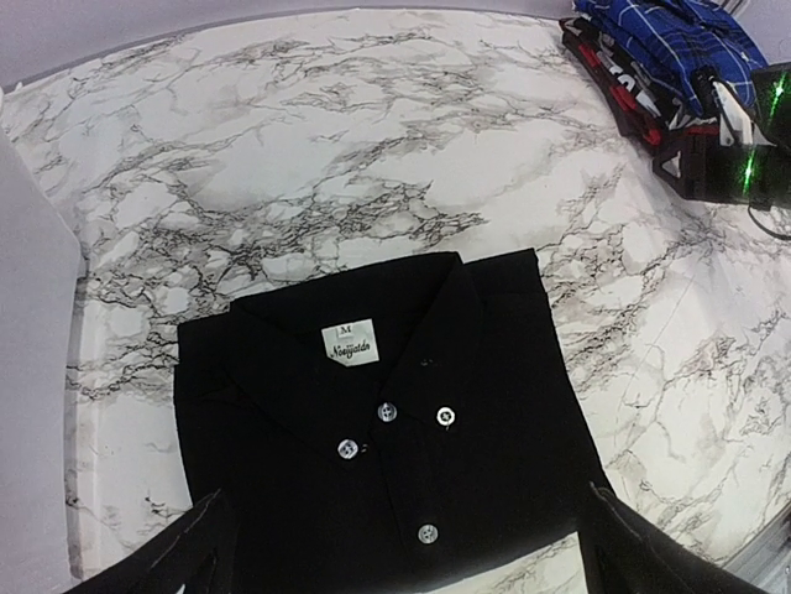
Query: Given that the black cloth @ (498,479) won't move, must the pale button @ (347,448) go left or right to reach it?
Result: right
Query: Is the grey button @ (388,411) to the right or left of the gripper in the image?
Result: left
